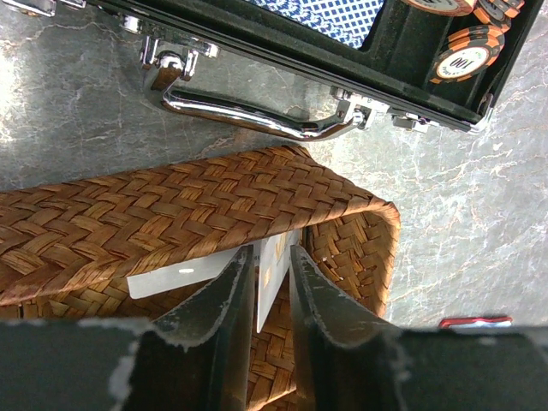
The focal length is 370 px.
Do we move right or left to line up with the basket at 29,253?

Confirmed: left.

